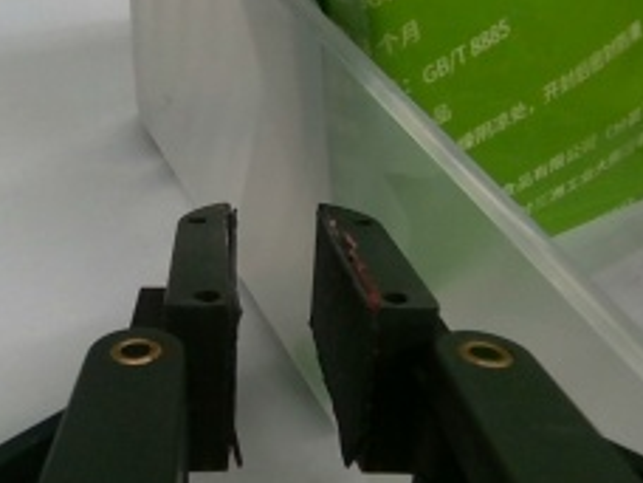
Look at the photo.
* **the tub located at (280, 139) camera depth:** 5.0 inches
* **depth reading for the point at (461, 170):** 3.4 inches
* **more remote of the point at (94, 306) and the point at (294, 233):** the point at (94, 306)
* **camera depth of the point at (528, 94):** 5.6 inches
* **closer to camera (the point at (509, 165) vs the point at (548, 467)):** the point at (548, 467)
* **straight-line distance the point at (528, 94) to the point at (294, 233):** 2.3 inches
